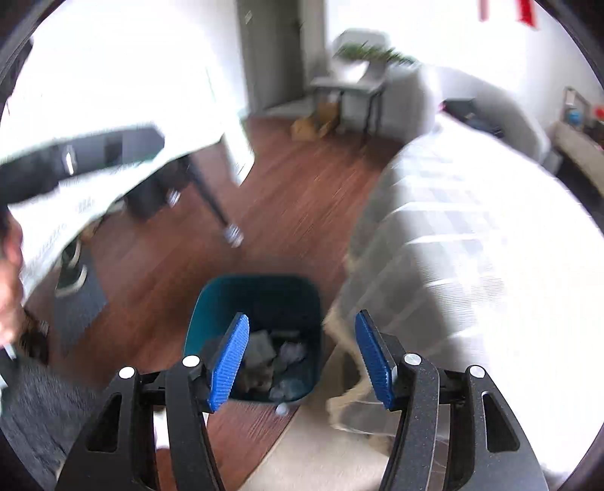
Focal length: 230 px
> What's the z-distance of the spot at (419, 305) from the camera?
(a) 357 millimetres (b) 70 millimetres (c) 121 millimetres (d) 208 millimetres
(c) 121 millimetres
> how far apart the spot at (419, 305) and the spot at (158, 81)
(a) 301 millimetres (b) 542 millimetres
(b) 542 millimetres
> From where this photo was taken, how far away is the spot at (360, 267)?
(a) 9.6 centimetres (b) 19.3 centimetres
(b) 19.3 centimetres
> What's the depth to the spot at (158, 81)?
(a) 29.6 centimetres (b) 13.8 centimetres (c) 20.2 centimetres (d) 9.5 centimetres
(a) 29.6 centimetres
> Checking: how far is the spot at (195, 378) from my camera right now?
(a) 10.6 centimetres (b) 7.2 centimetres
(b) 7.2 centimetres
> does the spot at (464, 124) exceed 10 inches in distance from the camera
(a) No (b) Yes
(b) Yes
